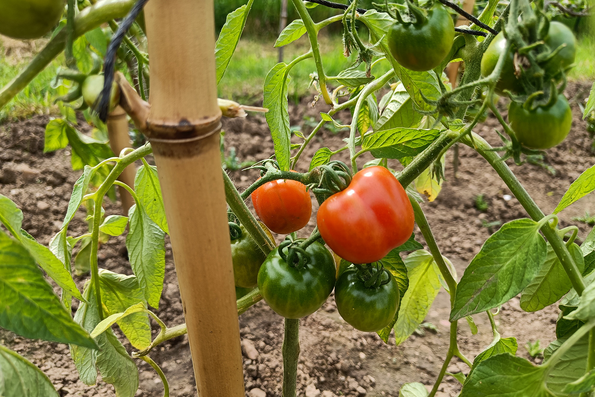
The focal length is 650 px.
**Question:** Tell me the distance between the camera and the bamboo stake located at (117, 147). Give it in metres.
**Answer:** It's roughly 0.778 metres from the lens.

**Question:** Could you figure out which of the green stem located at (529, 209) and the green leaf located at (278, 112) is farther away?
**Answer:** It would be the green leaf.

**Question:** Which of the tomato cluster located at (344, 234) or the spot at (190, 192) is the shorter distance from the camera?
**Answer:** The spot at (190, 192) is nearer.

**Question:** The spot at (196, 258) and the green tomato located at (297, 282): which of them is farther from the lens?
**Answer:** Looks like the green tomato located at (297, 282).

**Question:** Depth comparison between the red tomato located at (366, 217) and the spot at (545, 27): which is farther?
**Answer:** The red tomato located at (366, 217) is more distant.

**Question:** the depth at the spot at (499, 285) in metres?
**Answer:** Its depth is about 0.407 metres.

